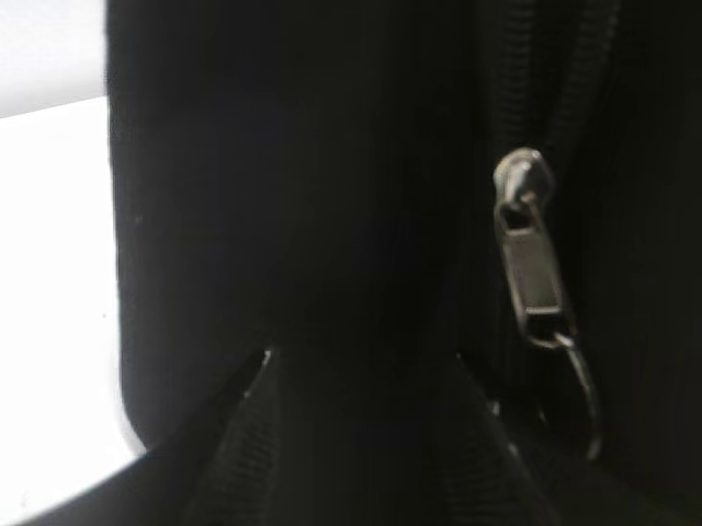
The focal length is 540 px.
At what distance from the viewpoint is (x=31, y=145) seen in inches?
11.44

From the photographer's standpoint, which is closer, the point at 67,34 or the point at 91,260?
the point at 91,260

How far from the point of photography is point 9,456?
0.157 m

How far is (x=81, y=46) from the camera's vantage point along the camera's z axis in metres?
0.346

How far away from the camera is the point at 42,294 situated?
0.207m

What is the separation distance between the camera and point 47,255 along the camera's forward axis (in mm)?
224

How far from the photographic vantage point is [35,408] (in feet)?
0.557

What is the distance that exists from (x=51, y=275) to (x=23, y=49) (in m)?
0.186

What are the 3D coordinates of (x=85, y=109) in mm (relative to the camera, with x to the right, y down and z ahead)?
(-161, -82, 329)

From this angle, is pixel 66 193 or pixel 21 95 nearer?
pixel 66 193

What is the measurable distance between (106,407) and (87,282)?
6.2cm

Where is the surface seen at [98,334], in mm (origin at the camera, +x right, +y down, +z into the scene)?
(-90, 32, 194)

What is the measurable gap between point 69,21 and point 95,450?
0.281m

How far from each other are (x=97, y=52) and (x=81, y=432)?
27.6cm

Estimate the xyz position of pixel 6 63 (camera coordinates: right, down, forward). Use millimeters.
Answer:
(-204, -108, 321)

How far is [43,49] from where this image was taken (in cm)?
33.2

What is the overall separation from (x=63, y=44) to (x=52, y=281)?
197 millimetres

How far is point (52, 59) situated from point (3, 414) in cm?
25.2

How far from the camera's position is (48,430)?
0.540 feet

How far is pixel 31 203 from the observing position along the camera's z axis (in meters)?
0.251
